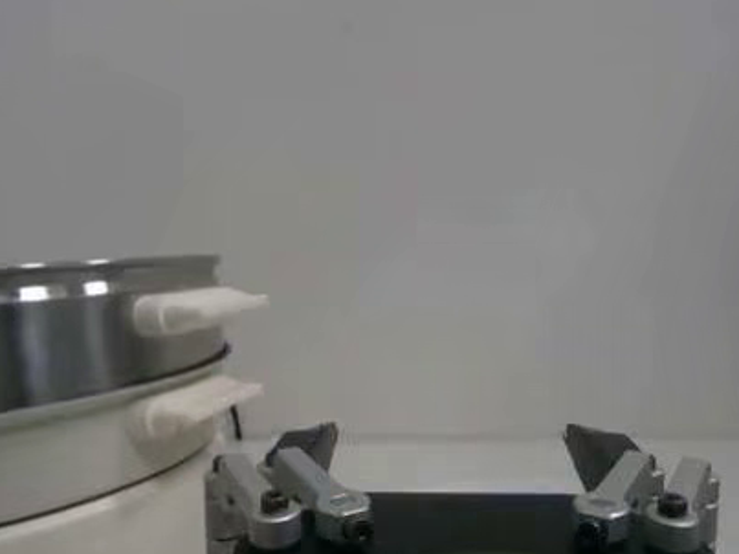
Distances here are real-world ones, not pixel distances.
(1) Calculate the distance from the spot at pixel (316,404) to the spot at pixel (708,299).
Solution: roughly 442mm
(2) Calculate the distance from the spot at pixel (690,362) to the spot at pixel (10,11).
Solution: roughly 887mm
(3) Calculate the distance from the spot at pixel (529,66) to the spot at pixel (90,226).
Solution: roughly 557mm
